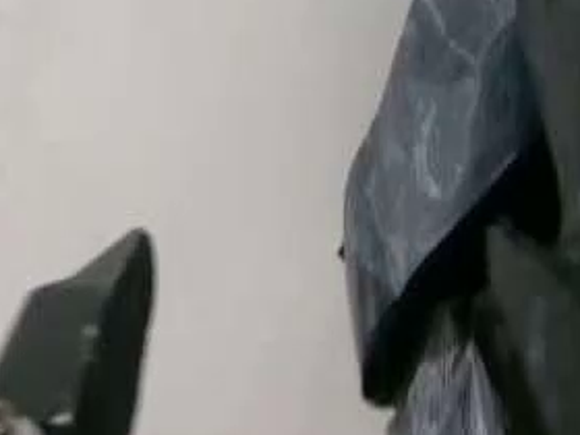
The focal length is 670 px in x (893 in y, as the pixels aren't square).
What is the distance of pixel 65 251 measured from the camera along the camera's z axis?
17.95 inches

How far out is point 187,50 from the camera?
0.388 metres

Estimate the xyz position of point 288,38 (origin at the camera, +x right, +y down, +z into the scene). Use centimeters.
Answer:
(-0.1, -7.1, 36.4)

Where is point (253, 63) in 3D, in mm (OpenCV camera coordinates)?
(-21, -63, 374)

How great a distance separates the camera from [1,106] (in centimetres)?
44.8

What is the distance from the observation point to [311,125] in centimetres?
37.0

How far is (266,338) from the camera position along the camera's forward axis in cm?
41.2

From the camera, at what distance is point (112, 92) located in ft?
1.353

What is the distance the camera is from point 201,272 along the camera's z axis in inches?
16.49

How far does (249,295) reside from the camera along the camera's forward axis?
0.409 metres

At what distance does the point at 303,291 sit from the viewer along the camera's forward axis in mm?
395

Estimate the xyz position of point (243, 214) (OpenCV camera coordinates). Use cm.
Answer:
(-2.8, -0.1, 39.8)
